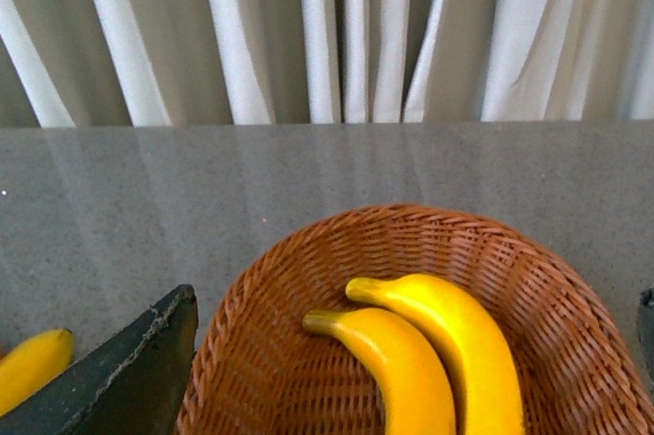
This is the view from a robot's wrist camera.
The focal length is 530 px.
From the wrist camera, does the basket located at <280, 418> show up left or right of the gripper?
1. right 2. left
2. left
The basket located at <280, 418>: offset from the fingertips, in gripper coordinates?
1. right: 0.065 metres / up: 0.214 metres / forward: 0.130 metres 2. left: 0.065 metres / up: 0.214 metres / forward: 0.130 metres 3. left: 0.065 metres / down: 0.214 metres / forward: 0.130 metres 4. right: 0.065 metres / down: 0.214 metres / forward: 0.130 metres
3. left: 0.065 metres / down: 0.214 metres / forward: 0.130 metres
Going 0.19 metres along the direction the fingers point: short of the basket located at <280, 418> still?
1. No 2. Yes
1. No
